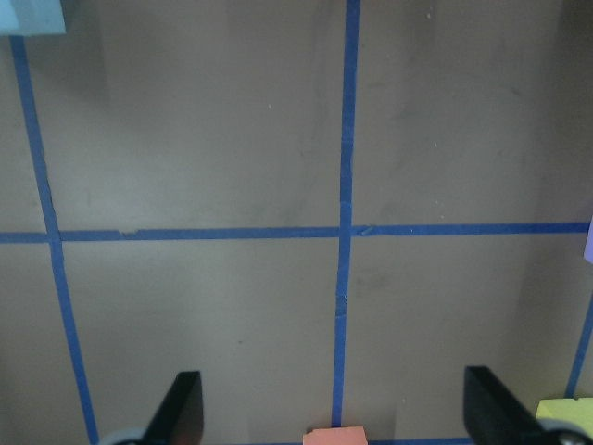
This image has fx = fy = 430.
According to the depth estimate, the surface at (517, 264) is 37.5 centimetres from the camera.
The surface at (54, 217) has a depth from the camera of 34.8 centimetres.
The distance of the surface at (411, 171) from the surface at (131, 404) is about 33.8 centimetres.
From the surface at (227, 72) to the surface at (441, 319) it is 27.9 centimetres.
